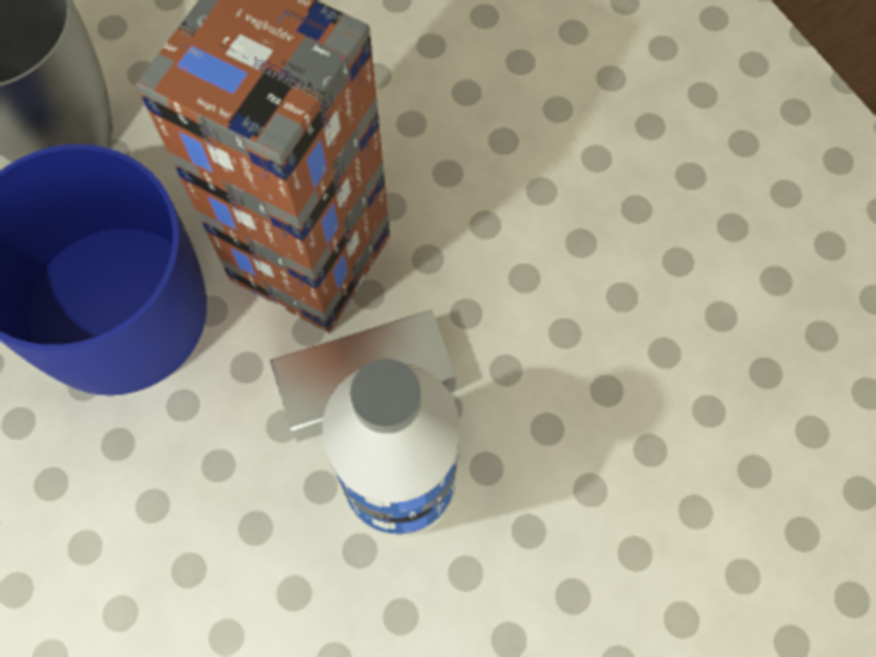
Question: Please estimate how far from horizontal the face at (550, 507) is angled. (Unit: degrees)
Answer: about 0 degrees

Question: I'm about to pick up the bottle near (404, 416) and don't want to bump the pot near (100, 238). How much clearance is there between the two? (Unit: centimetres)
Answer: about 12 centimetres

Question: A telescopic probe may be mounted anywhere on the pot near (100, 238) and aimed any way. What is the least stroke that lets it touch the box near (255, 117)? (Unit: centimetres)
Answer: about 1 centimetre

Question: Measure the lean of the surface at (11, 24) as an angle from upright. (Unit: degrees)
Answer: about 5 degrees

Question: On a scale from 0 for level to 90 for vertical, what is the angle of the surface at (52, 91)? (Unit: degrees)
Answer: about 89 degrees

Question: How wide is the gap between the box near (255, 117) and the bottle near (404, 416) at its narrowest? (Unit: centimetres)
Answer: about 7 centimetres

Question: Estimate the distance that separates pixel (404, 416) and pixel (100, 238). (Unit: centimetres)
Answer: about 32 centimetres

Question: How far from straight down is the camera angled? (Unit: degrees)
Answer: about 20 degrees

